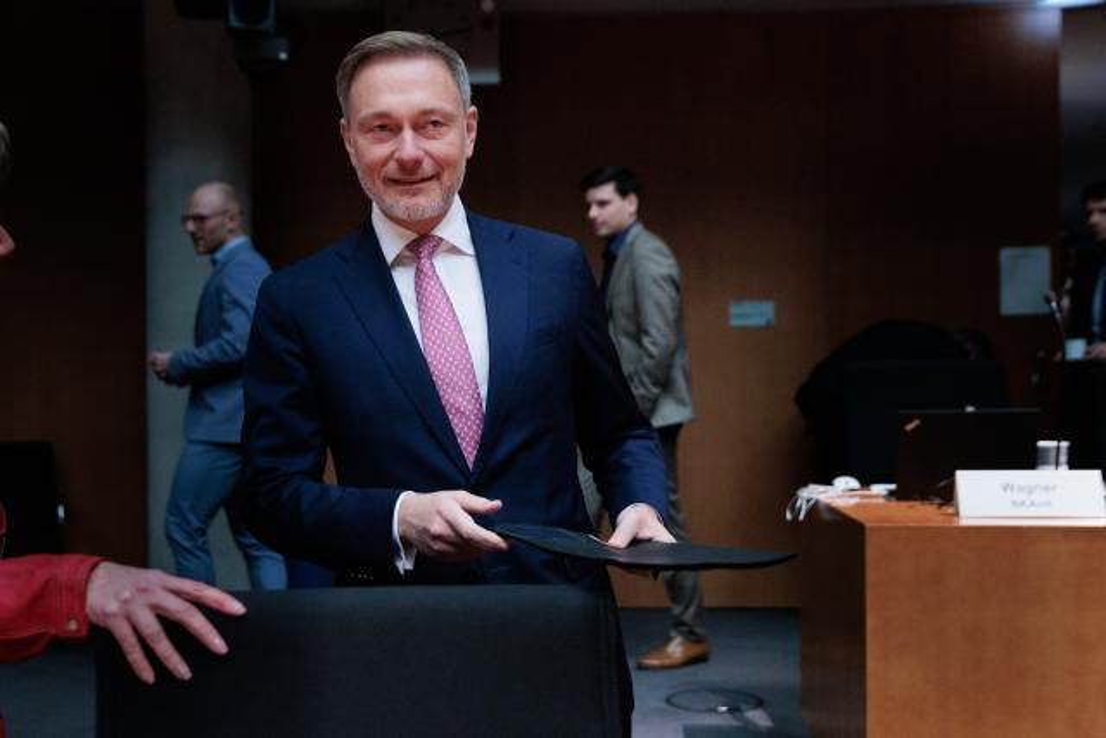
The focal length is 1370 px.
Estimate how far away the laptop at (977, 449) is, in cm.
317.8
